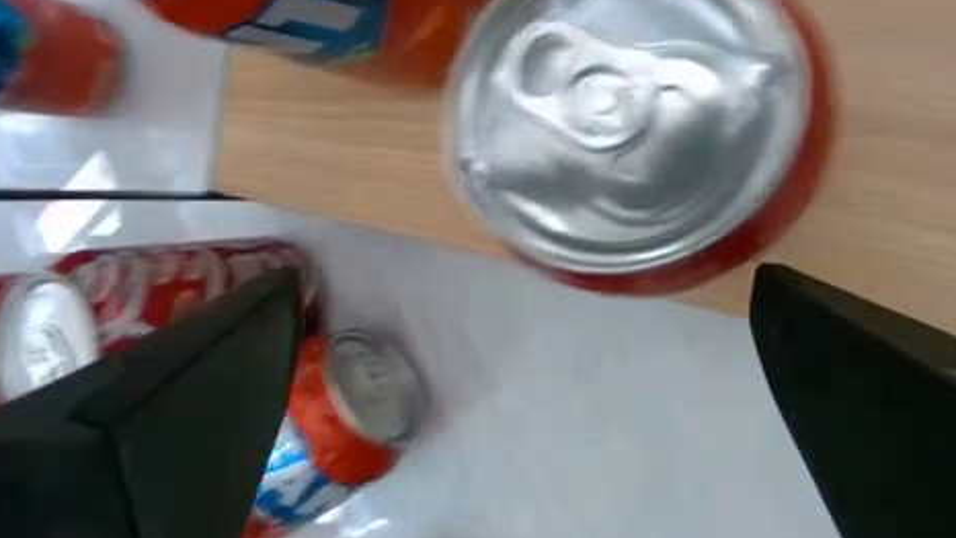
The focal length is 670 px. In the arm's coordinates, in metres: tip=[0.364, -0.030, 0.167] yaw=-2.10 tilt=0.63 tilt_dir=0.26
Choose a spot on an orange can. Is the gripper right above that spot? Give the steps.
Orange can: pixel (636, 103)
Going straight down, the gripper lands at: (698, 267)
Error right in the picture ≈ 0.017 m (measured in the arm's xy plane; from this camera angle, the point appears left of the landing spot)
Error up in the picture ≈ 0.032 m
Picture right, in the arm's axes = (cos(yaw), sin(yaw)) = (cos(-2.10), sin(-2.10)) = (-0.505, -0.863)
Picture up, in the arm's axes = (-sin(yaw), cos(yaw)) = (0.863, -0.505)
Move = error right × picture right + error up × picture up = 0.017 × (-0.505, -0.863) + 0.032 × (0.863, -0.505) = (0.019, -0.031) m
Target = tip + move = (0.364, -0.030) + (0.019, -0.031) = (0.383, -0.061) m
Distance to move = √(0.019² + (-0.031)²) = 0.036 m
Lined up (within 0.02 m)? 0.036 ≥ 0.02, so no
